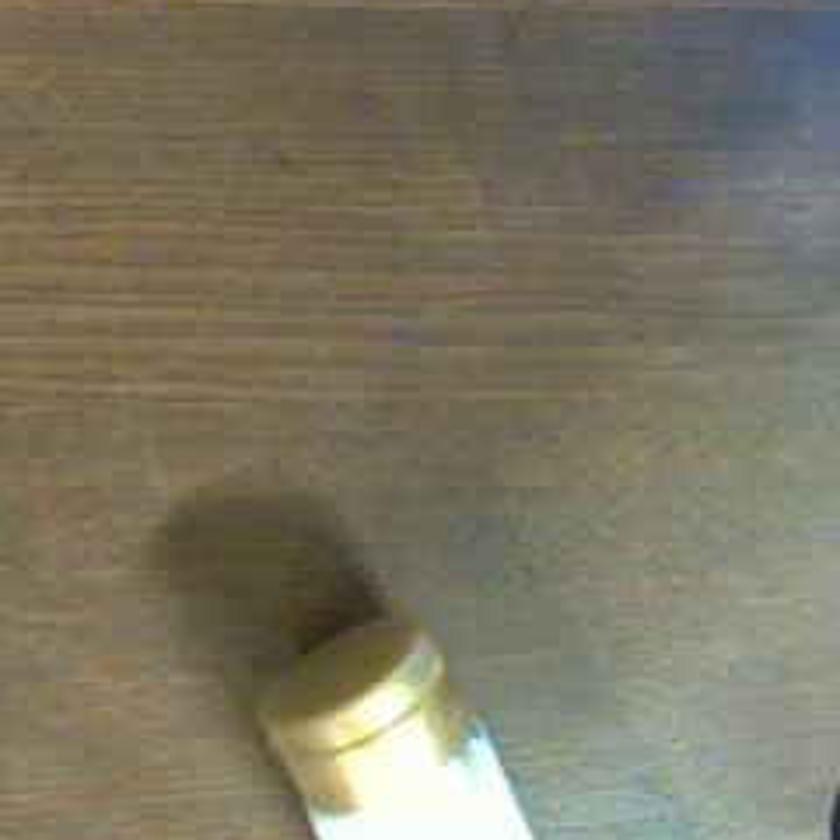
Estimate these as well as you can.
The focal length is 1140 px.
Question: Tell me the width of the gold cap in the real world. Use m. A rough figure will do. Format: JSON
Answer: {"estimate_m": 0.04}

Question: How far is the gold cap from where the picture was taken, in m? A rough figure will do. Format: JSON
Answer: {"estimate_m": 0.26}

